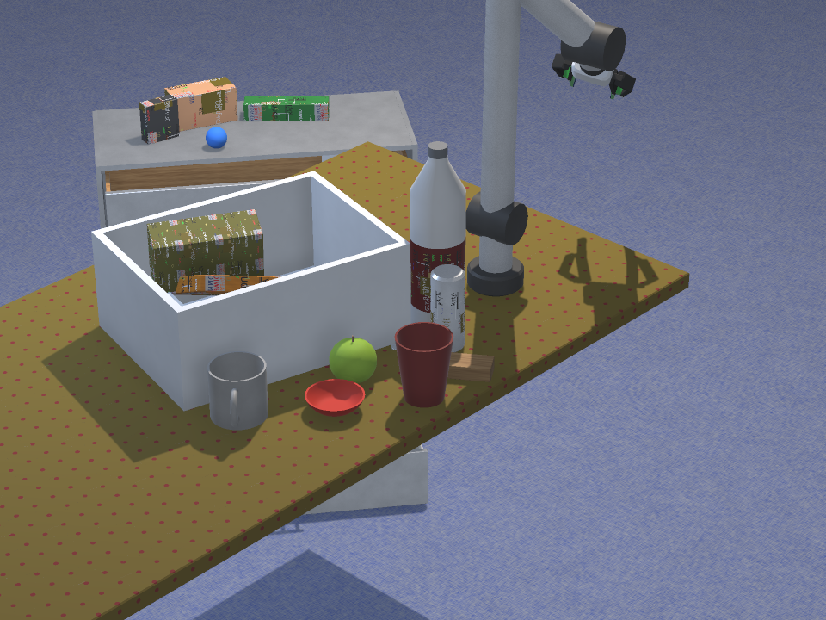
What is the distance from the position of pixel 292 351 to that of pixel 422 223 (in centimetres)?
28.2

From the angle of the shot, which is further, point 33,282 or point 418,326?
point 33,282

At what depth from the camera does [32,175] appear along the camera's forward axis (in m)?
5.832

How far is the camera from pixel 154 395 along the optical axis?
3.270 meters

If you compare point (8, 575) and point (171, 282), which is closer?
point (8, 575)

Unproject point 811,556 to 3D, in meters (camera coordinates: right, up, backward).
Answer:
(0.798, -0.493, -4.322)

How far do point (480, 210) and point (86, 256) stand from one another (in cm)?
215.9

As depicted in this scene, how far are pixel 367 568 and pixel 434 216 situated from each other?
1.183 metres

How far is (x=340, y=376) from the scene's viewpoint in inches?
128.83

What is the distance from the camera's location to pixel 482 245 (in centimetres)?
351.6

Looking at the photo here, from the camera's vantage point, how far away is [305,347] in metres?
3.307

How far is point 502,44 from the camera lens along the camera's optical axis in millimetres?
3333

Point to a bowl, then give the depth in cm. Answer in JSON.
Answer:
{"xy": [335, 397], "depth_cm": 325.5}

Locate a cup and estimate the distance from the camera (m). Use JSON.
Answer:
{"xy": [423, 362], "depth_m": 3.185}

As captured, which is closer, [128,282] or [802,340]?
[128,282]

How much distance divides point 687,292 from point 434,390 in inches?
84.30

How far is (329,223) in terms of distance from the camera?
11.560 ft

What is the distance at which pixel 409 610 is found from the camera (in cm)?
417.8

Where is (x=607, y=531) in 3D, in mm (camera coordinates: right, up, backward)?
(395, -451, -4399)
